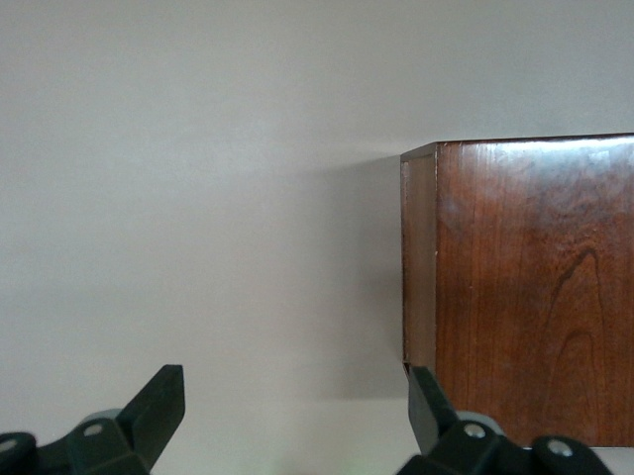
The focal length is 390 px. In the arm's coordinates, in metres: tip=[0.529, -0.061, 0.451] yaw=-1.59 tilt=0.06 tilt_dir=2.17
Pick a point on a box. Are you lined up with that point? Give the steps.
Box: pixel (534, 287)
Spot straight below the gripper: (327, 246)
Gap right in the picture ≈ 0.223 m
Gap up in the picture ≈ -0.020 m
Picture right, in the arm's axes = (cos(yaw), sin(yaw)) = (cos(-1.59), sin(-1.59)) = (-0.019, -1.000)
Picture up, in the arm's axes = (-sin(yaw), cos(yaw)) = (1.000, -0.019)
Move = gap right × picture right + gap up × picture up = 0.223 × (-0.019, -1.000) + (-0.020) × (1.000, -0.019) = (-0.024, -0.223) m
Goal = tip + move = (0.529, -0.061) + (-0.024, -0.223) = (0.505, -0.284) m
Distance to move = √((-0.024)² + (-0.223)²) = 0.224 m
Lined up (within 0.02 m)? 0.224 ≥ 0.02, so no
